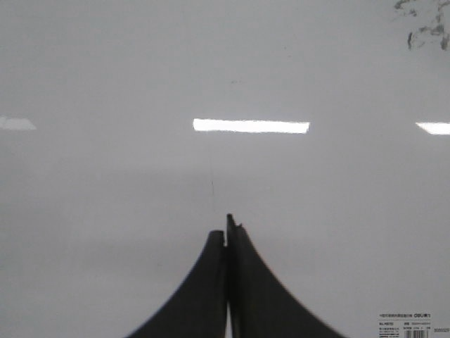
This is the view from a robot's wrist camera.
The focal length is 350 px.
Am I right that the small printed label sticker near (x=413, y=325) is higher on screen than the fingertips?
no
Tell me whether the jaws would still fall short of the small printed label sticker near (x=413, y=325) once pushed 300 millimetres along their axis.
no
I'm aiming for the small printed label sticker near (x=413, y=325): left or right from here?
right
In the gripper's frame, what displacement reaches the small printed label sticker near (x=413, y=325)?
right 161 millimetres, down 168 millimetres, forward 136 millimetres
